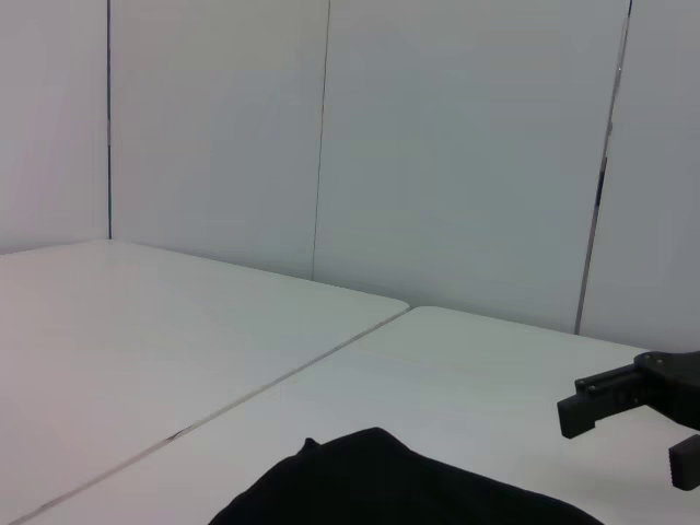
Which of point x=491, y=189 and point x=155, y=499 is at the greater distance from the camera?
point x=491, y=189

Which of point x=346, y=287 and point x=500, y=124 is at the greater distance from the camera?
point x=346, y=287

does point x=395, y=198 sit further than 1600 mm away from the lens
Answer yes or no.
no

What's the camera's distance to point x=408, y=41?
about 835 mm

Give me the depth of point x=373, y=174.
about 890 mm

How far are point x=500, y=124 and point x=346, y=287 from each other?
about 306 mm

